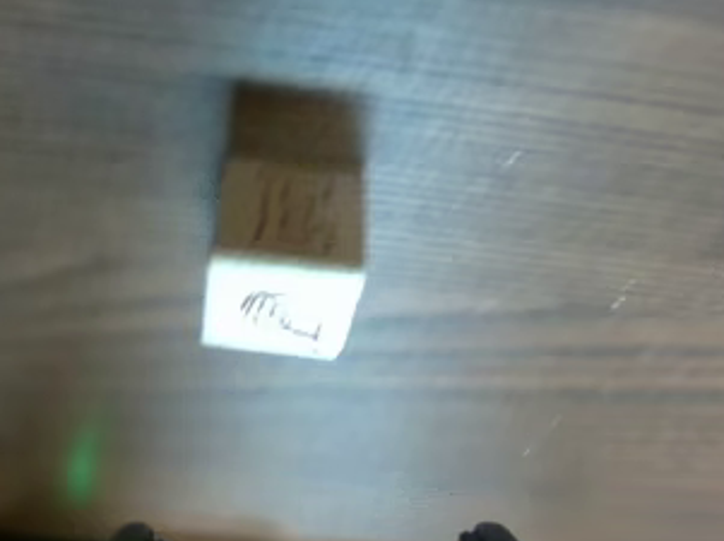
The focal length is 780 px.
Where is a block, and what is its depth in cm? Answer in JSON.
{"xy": [285, 268], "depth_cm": 15.0}
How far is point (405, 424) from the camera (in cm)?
25.4
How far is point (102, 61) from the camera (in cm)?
14.9
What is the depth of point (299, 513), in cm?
31.5
